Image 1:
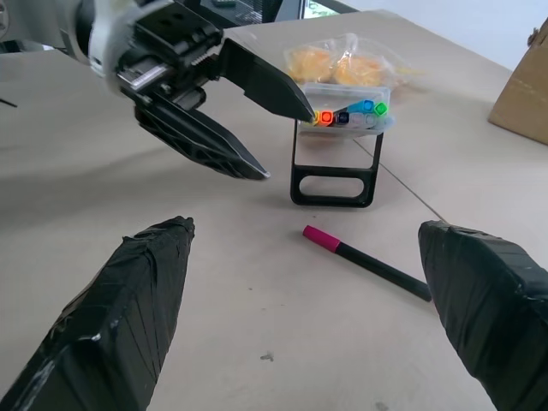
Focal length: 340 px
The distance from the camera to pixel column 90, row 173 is 0.329m.
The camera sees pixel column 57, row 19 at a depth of 0.202m.
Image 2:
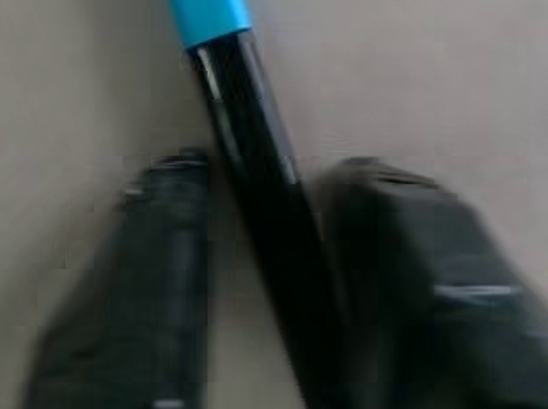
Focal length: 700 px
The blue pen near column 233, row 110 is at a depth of 0.096m.
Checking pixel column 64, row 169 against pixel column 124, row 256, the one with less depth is pixel column 124, row 256.
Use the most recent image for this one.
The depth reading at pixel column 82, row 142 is 0.100m.
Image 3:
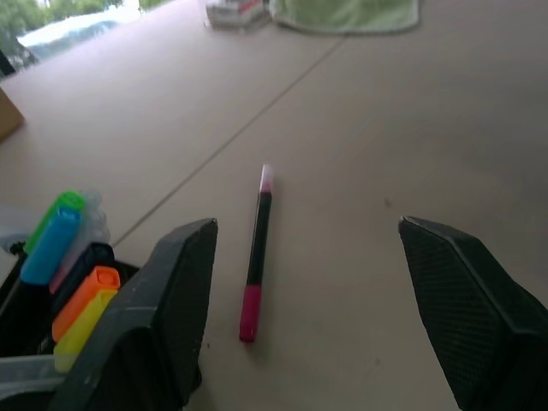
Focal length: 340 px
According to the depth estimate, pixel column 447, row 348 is 0.075m from the camera.
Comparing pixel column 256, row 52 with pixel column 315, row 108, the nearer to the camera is pixel column 315, row 108.
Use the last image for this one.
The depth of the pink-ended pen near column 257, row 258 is 0.213m.
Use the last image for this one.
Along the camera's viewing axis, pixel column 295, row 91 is 0.348m out.
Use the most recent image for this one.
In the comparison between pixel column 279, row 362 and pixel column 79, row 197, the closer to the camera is pixel column 79, row 197.
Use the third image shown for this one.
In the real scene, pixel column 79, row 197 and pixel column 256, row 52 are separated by 0.346m, point to point.
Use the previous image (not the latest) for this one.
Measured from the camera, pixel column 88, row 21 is 0.100m away.
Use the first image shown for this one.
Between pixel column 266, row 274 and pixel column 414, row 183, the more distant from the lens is pixel column 414, row 183.
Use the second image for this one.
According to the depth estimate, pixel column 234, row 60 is 0.099m from the camera.
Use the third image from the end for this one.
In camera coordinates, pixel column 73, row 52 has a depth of 0.214m.
